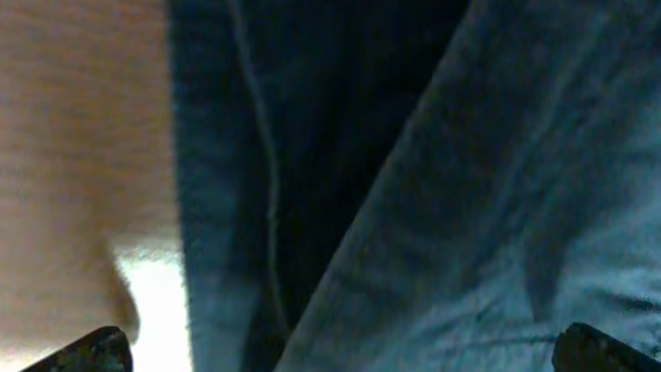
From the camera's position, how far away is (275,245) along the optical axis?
0.330ft

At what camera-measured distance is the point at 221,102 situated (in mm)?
86

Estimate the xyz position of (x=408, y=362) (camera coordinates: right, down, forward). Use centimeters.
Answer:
(1.9, 4.3, 11.4)

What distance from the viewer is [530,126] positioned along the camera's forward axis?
99 millimetres

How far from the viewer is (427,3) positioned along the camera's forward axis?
0.282ft

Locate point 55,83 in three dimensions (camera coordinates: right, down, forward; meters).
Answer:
(-0.046, -0.017, 0.079)

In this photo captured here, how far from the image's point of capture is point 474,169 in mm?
101

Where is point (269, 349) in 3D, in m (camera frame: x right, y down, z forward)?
(-0.014, 0.039, 0.111)

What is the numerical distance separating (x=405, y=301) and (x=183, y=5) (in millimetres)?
77

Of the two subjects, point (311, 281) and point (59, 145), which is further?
point (311, 281)

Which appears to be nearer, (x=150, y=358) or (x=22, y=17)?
(x=22, y=17)

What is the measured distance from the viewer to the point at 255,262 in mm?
102

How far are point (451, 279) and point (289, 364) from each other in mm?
44

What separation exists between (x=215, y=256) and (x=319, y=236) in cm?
2.3

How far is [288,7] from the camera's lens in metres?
0.08

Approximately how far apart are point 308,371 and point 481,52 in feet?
0.27

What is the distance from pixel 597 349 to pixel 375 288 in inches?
1.80

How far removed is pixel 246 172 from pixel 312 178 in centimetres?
1.3

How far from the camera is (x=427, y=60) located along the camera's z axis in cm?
9.1

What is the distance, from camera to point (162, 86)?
0.08 meters
